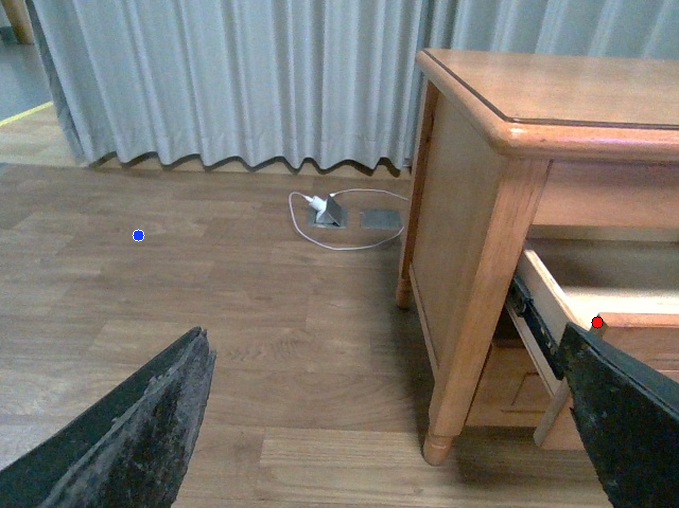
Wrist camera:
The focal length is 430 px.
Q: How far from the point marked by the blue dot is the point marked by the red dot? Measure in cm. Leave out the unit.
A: 112.3
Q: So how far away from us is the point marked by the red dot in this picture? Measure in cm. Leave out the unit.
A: 28.4
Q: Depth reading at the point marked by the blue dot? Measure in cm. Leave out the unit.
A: 114.1
